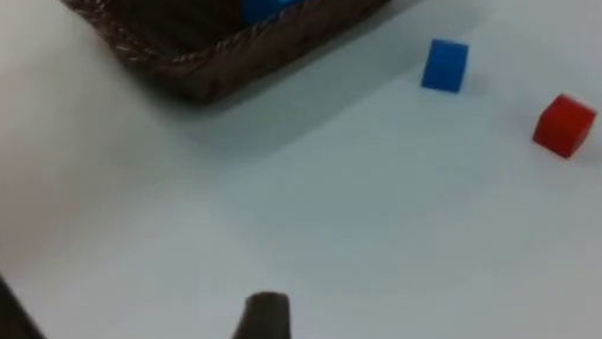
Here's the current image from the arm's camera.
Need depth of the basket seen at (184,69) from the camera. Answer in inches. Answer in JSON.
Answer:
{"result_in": 19.0}
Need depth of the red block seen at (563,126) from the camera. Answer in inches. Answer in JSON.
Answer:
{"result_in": 19.9}
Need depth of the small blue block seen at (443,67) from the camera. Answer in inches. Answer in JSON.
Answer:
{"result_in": 21.7}
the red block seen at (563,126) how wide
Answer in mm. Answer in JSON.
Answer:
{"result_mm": 36}
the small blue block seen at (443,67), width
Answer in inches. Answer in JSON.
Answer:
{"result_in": 1.2}
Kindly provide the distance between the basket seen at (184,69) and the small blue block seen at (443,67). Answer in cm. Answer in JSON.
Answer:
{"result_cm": 20.4}
